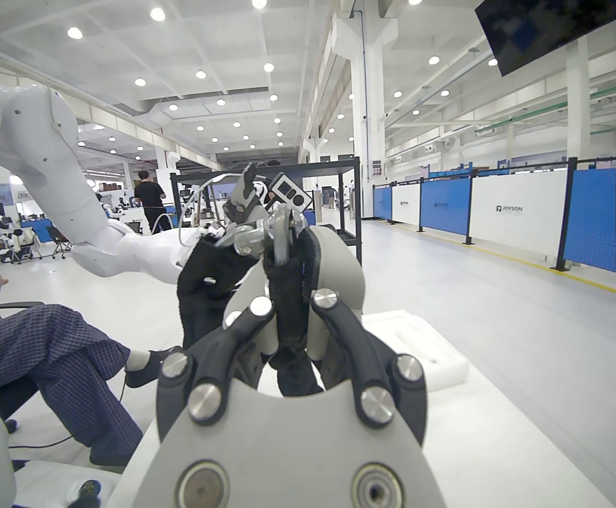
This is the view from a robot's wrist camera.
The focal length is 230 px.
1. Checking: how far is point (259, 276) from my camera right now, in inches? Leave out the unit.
4.4
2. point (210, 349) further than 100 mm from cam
No
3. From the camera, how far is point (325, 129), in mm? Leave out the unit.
6447
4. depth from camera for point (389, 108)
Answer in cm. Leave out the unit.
616.2
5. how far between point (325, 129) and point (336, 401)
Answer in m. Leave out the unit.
7.258
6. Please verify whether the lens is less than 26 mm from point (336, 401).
No
